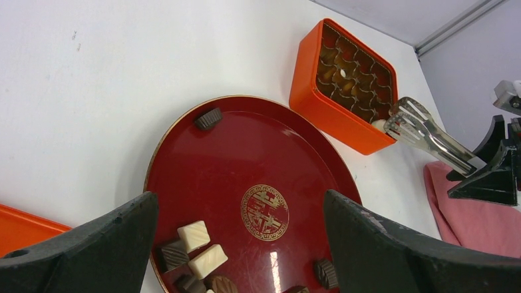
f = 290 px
Measured sideways from the fingers, the position of the red plate located at (261, 166) is 2.6 cm right.
From the end effector fingertips to the chocolate located at (218, 282) it is 16.6 cm.
The separation between the fingertips and the round emblem located at (265, 214) measures 20.9 cm.
From the hand's current position, the orange gridded box located at (343, 93) is to the right.
